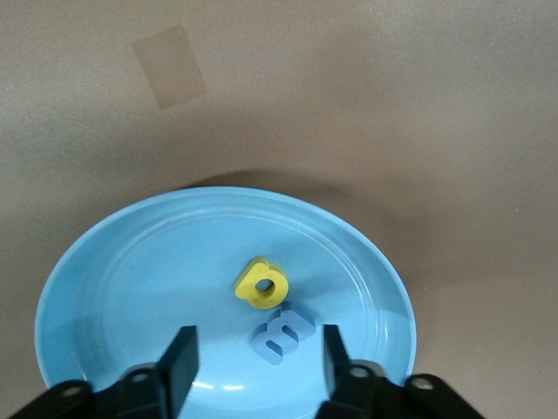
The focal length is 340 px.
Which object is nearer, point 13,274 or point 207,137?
point 207,137

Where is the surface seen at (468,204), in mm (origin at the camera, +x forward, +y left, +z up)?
(178, -99, 5)

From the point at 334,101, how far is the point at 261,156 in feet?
0.140

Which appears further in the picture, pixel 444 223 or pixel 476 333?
pixel 476 333

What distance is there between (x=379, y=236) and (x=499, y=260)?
7.3 cm

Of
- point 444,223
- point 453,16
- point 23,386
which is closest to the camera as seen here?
point 453,16

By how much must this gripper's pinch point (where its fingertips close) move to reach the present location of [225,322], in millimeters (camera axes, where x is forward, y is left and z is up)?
(30, 22, -1)

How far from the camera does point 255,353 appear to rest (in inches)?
8.02

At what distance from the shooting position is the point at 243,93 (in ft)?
0.507

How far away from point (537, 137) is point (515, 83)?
0.101 ft

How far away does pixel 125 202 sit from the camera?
0.558 feet

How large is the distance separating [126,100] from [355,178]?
0.114 meters

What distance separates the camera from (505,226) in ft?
0.603

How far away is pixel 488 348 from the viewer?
213mm

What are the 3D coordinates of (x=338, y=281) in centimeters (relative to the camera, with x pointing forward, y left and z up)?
(18.4, -3.1, -3.7)

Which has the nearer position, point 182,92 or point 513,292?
point 182,92

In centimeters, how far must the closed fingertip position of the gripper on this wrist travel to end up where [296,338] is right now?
3.4

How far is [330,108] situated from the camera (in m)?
0.158

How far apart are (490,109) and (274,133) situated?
105 mm

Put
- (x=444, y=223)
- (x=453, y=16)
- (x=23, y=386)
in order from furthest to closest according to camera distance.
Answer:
(x=23, y=386) > (x=444, y=223) > (x=453, y=16)

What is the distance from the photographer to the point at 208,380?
0.688 ft

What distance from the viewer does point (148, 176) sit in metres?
0.166

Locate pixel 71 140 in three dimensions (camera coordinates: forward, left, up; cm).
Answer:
(15.9, 10.0, 3.4)

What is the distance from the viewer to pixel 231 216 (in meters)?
0.168

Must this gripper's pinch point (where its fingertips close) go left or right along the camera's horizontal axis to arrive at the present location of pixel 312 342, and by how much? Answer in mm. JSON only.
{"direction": "right", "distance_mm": 29}

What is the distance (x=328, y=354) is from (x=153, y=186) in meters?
0.113

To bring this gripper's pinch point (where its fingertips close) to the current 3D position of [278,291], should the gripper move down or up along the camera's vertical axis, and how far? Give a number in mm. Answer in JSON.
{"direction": "up", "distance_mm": 20}
